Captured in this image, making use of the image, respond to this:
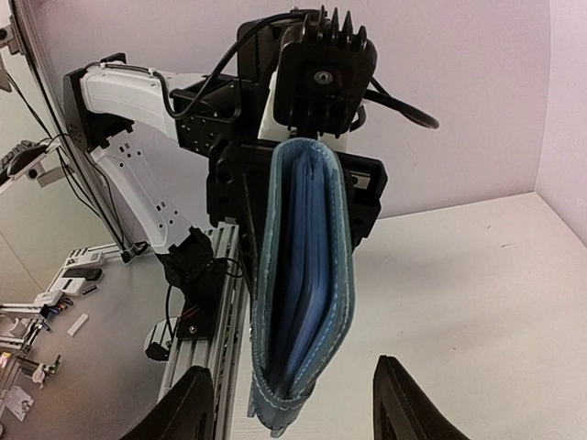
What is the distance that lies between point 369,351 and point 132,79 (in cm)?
47.7

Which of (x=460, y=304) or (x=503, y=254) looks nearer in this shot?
(x=460, y=304)

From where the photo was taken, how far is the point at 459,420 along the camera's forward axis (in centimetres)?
31.0

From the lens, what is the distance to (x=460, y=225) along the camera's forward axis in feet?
1.962

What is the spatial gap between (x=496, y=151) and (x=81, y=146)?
790 millimetres

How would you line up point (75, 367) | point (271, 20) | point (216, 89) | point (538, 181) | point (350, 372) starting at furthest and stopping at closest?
point (538, 181) → point (75, 367) → point (350, 372) → point (216, 89) → point (271, 20)

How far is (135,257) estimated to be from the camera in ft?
2.466

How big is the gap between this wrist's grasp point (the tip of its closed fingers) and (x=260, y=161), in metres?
0.105

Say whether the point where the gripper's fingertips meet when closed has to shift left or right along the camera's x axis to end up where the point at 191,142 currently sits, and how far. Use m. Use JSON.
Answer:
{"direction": "left", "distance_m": 0.087}

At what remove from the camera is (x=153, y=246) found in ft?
1.557

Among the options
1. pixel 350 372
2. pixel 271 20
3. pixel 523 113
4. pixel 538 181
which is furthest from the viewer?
pixel 538 181

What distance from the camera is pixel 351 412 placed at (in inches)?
14.33

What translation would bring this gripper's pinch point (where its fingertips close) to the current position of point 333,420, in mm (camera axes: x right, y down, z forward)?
(62, 214, 267)

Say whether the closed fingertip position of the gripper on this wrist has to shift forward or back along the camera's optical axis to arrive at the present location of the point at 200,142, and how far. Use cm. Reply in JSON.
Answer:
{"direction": "forward", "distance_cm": 17.2}

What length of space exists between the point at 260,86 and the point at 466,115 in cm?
51.8

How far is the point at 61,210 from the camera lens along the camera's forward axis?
45.41 inches

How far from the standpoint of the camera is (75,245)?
49.48 inches

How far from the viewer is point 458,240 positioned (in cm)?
56.8

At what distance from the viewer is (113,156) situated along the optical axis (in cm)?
39.3

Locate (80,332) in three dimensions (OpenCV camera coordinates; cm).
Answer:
(-45.8, 24.7, 56.7)

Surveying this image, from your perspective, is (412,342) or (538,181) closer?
(412,342)

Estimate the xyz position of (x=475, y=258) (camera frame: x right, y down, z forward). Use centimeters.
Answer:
(35.4, 7.2, 51.8)

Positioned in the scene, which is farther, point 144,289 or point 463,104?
point 144,289

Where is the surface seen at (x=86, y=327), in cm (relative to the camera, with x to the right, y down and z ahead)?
(-44.4, 23.7, 57.6)

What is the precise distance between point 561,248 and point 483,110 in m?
0.328

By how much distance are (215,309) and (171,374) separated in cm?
14.2

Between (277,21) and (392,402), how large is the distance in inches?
8.68
